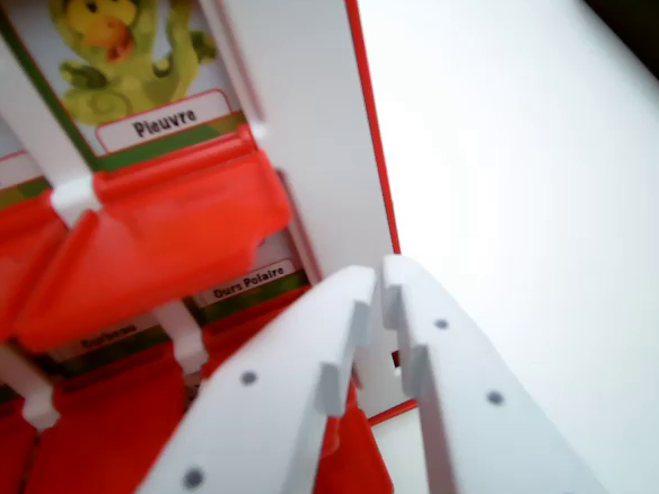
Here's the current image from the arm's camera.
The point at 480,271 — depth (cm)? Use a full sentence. In this image, the depth of the point at 480,271 is roughly 13.6 cm.
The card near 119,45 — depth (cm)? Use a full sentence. In this image, the depth of the card near 119,45 is roughly 5.6 cm.
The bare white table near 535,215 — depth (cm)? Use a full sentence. In this image, the depth of the bare white table near 535,215 is roughly 14.0 cm.
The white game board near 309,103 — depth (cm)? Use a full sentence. In this image, the depth of the white game board near 309,103 is roughly 6.0 cm.
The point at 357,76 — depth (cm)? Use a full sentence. In this image, the depth of the point at 357,76 is roughly 6.0 cm.
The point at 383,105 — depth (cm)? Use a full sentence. In this image, the depth of the point at 383,105 is roughly 14.9 cm.
